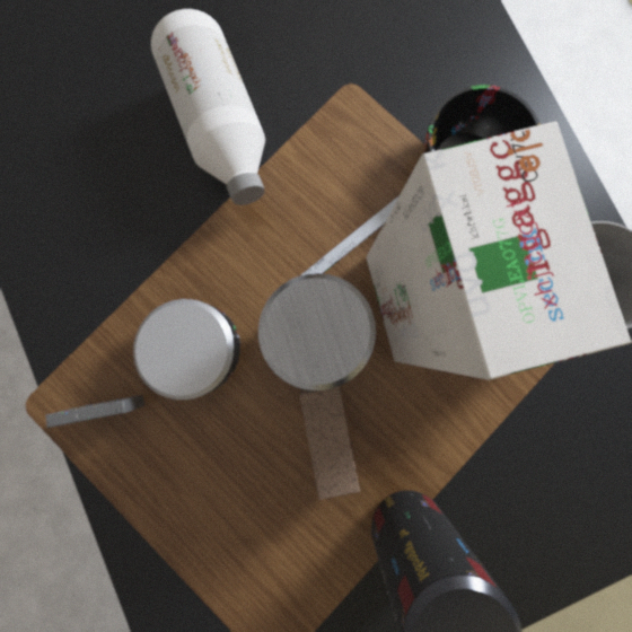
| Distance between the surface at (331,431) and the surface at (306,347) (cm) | 9.0 |
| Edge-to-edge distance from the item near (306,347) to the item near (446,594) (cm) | 11.8 |
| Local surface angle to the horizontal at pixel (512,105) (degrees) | 85 |
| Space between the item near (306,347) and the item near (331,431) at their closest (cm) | 0.7 |
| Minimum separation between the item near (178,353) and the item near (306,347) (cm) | 3.4 |
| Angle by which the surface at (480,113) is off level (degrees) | 62 |
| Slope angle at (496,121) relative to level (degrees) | 60 |
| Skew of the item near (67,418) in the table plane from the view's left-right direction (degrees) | 11 |
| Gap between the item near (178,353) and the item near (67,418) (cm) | 2.1 |
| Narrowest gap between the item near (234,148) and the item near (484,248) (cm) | 10.7 |
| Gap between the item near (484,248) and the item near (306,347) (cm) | 2.7 |
